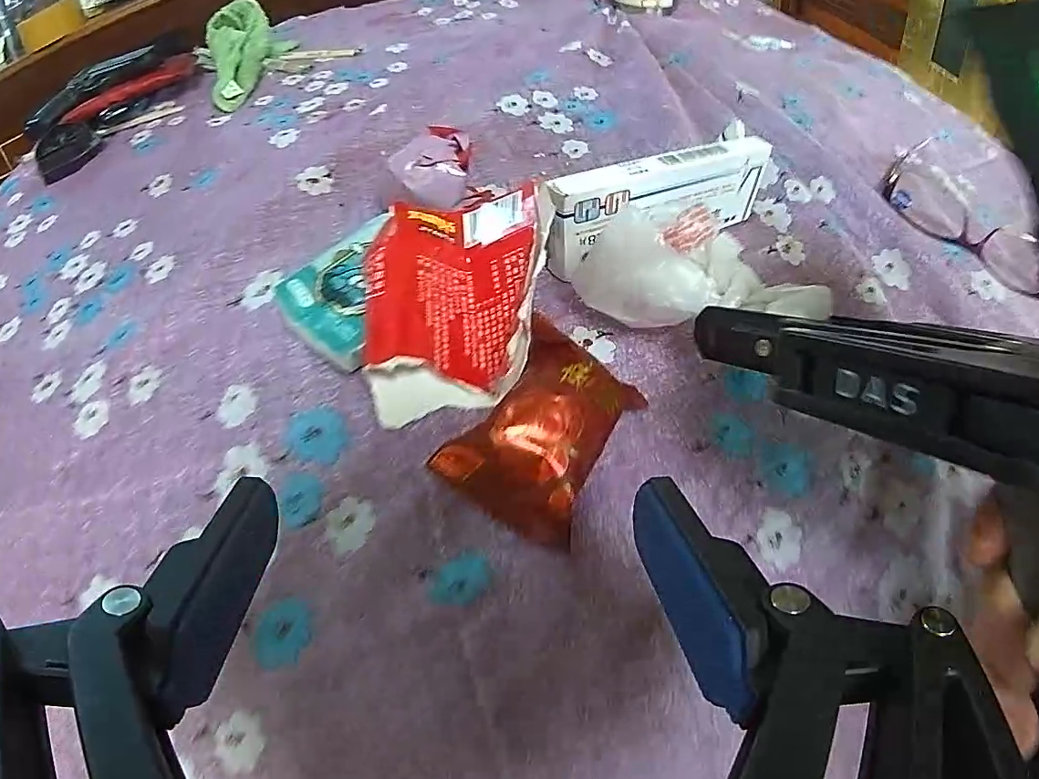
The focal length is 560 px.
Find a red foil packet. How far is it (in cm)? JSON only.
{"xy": [537, 450], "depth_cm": 16.0}
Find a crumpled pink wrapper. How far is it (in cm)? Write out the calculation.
Position in the image: (432, 157)
Edges: (395, 179), (469, 162)
Apparent size = sqrt((469 - 395)**2 + (179 - 162)**2) = 76 px
True size ~ 3.7 cm
Depth = focal length * true size / apparent size = 560 * 3.7 / 76 = 27.3 cm
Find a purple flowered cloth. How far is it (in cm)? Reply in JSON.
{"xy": [114, 238], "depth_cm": 31.8}
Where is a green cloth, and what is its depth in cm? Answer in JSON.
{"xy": [237, 47], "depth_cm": 44.9}
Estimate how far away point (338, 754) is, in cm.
12.7
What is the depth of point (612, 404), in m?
0.174
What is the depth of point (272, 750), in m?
0.127
